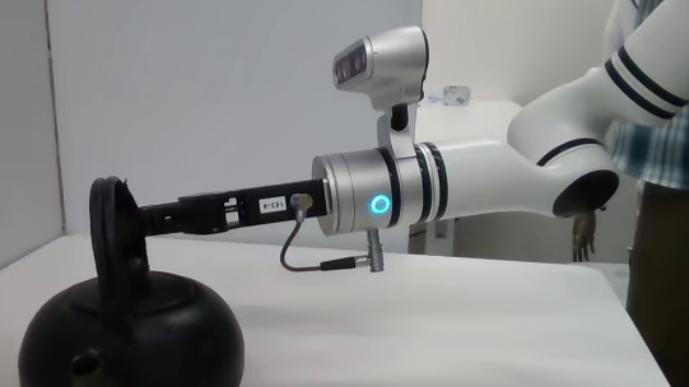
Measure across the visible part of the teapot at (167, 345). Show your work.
Actual size ~ 12.1 cm
Opposite edges: (56, 295), (241, 379)
Size in the image = sqrt((241 - 56)**2 + (379 - 295)**2) = 203 px
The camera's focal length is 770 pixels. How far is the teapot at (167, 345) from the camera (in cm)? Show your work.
Distance = focal length * actual size / size in the image = 770 * 12.1 / 203 = 45.9 cm
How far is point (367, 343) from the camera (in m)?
0.612
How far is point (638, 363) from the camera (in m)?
0.582
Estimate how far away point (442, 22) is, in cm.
255.5
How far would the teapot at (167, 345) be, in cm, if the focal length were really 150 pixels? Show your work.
Distance = focal length * actual size / size in the image = 150 * 12.1 / 203 = 8.9 cm
